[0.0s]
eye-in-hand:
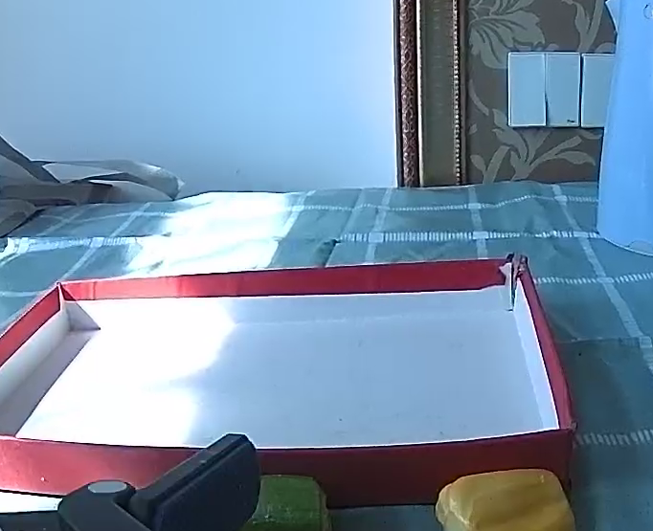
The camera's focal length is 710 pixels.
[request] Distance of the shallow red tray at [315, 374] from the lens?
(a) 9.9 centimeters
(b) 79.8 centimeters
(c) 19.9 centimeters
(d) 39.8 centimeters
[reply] (d) 39.8 centimeters
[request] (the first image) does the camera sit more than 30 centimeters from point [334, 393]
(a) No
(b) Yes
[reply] (b) Yes
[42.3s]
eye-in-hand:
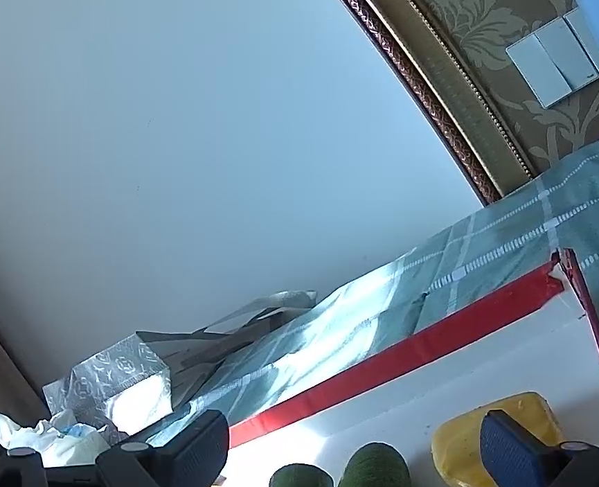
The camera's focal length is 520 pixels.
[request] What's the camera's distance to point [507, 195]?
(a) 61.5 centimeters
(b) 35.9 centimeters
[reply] (a) 61.5 centimeters
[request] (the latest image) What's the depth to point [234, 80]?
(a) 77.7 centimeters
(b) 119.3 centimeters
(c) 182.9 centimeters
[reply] (a) 77.7 centimeters
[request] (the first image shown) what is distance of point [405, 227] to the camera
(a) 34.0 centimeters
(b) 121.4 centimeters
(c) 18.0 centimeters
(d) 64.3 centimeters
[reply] (d) 64.3 centimeters
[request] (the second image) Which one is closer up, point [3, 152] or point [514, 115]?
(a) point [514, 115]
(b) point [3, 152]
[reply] (a) point [514, 115]
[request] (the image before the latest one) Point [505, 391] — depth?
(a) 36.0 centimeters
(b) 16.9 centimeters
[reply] (a) 36.0 centimeters
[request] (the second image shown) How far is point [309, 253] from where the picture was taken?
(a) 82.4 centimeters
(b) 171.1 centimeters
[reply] (a) 82.4 centimeters
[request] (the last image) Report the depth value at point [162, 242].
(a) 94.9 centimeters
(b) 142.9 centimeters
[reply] (a) 94.9 centimeters
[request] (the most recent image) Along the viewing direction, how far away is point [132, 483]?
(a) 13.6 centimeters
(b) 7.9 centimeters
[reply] (b) 7.9 centimeters
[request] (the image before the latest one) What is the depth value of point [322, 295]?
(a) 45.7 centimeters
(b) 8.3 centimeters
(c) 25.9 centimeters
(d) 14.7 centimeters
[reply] (a) 45.7 centimeters
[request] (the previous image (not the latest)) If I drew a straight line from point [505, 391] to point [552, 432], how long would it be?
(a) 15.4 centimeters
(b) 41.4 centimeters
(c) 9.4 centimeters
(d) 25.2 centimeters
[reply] (c) 9.4 centimeters
